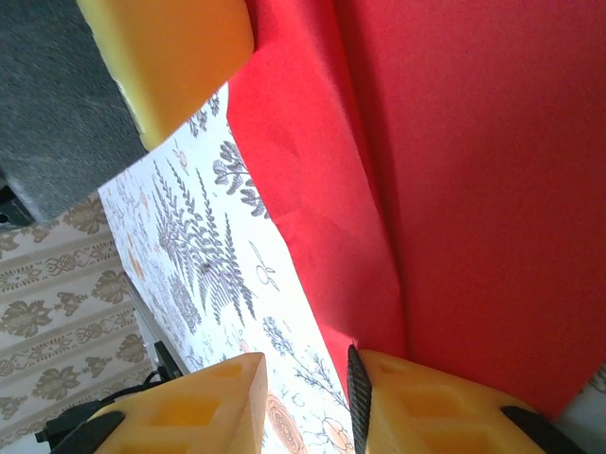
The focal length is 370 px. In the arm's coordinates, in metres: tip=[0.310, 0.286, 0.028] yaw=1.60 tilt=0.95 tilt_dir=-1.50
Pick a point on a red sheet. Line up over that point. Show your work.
Red sheet: pixel (421, 139)
Spot straight below the gripper: (346, 346)
Offset right in the image ≈ 0.014 m
Offset up in the image ≈ 0.059 m
Image right, in the arm's axes = (cos(yaw), sin(yaw)) = (cos(1.60), sin(1.60)) = (-0.029, 1.000)
Image up, in the arm's axes = (-sin(yaw), cos(yaw)) = (-1.000, -0.029)
Move = offset right × image right + offset up × image up = 0.014 × (-0.029, 1.000) + 0.059 × (-1.000, -0.029) = (-0.059, 0.012) m
New position = tip + move = (0.310, 0.286) + (-0.059, 0.012) = (0.251, 0.298) m
Length of the move = √((-0.059)² + 0.012²) = 0.060 m
Lined up already (within 0.02 m)? 0.060 ≥ 0.02, so no
